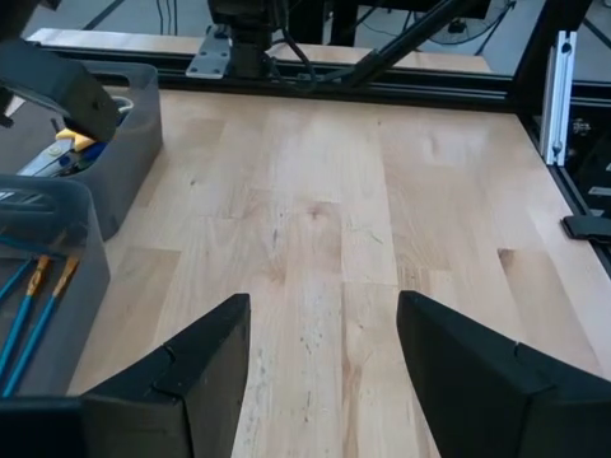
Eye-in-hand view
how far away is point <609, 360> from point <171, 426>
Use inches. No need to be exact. 14 inches
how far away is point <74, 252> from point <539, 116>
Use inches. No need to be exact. 22 inches
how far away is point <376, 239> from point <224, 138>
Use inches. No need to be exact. 9 inches
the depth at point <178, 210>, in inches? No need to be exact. 15 inches
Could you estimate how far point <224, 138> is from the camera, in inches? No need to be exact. 19 inches
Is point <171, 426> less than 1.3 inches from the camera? No
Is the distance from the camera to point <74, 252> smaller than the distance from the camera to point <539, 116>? Yes
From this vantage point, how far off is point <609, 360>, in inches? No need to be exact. 12 inches
